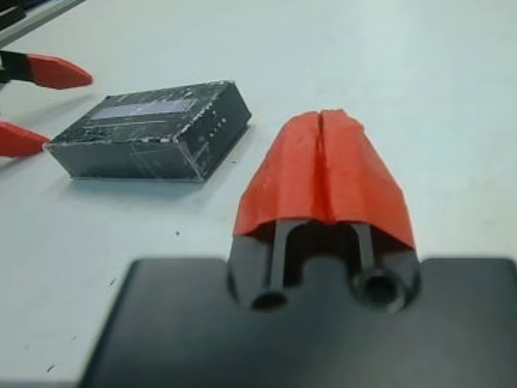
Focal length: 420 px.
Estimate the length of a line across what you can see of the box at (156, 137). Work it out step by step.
True span ≈ 12.0 cm
Edges: (48, 151), (245, 127)
Apparent span = √((245 − 48)² + (151 − 127)²) = 198 px
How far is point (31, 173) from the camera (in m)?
0.289
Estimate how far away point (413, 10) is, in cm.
29.7
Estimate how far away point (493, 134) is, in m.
0.174
